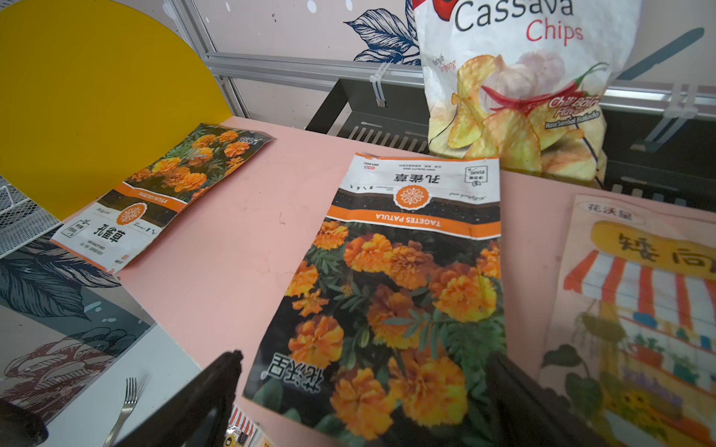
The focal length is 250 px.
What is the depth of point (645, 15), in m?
0.22
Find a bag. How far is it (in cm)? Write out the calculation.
Pixel: (386, 328)
Edges: (283, 298), (502, 303)
Apparent size = sqrt((502 - 283)**2 + (303 - 298)**2) = 219 px
Physical size ~ 11.2 cm
Depth = focal length * physical size / apparent size = 250 * 11.2 / 219 = 12.8 cm
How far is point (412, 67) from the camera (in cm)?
30.8
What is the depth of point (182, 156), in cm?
26.6
